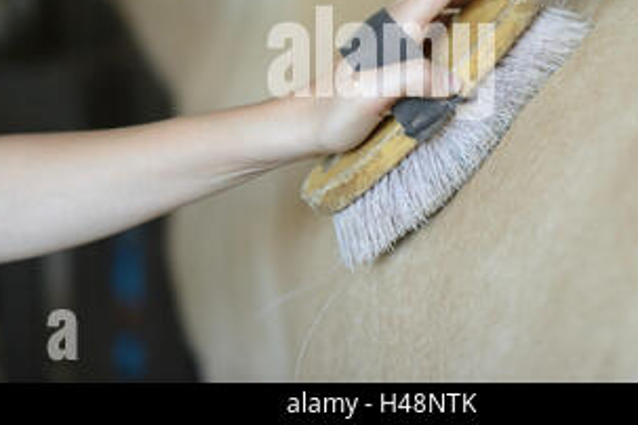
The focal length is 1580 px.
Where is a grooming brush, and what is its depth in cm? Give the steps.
Pixel: (443, 125)
Endpoints: (337, 240), (552, 7)
Size in pixels = √((552 − 337)² + (240 − 7)²) = 317 px
Actual size ≈ 18.5 cm
Distance = focal length × actual size ÷ size in pixels = 1580 × 18.5 ÷ 317 = 92.2 cm
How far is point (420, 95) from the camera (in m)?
0.894
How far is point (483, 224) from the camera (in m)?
0.907
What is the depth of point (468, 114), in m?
0.919
